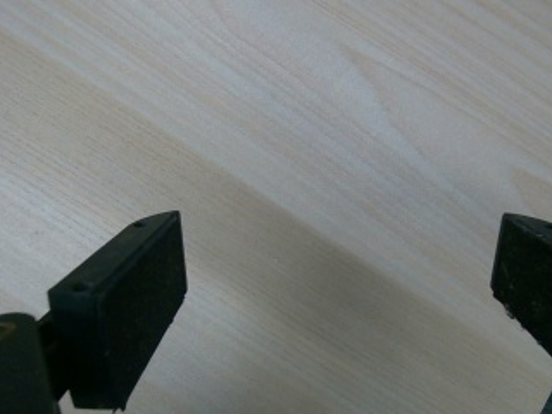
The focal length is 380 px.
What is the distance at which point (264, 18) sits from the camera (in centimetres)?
15.8

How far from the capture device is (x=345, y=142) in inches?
6.07

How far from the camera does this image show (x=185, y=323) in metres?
0.150

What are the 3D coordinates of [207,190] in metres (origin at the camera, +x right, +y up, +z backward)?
(-0.027, 0.007, -0.153)

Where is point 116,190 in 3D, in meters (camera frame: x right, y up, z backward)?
(-0.063, 0.006, -0.153)

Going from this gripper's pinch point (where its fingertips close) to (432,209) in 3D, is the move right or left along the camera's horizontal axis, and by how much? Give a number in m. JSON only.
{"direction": "right", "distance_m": 0.047}

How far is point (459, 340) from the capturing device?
0.488ft

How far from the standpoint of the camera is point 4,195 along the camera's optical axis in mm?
153

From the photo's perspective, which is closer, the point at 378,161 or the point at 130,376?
the point at 130,376

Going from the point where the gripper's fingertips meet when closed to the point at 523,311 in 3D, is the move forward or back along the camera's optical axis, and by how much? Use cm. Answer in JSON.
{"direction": "back", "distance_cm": 2.9}

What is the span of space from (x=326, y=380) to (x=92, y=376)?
10.3 cm

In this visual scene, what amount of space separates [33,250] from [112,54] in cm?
8.4

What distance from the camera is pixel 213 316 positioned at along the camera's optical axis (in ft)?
0.491

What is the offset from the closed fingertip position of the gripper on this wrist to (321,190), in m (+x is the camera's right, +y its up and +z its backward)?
(0.001, 0.013, -0.042)

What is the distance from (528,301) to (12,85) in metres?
0.191

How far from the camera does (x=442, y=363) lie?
0.486 feet

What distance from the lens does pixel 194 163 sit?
154 mm

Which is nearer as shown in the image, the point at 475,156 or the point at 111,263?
the point at 111,263

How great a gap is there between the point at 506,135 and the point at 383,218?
0.216 ft

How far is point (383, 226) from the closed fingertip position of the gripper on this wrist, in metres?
0.048

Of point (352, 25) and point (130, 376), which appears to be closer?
point (130, 376)

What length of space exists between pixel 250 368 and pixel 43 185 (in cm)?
10.8

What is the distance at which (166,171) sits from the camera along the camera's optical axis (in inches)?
6.04

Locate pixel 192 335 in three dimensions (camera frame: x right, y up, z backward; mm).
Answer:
(-32, -50, -149)

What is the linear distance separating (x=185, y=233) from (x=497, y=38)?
6.23 inches
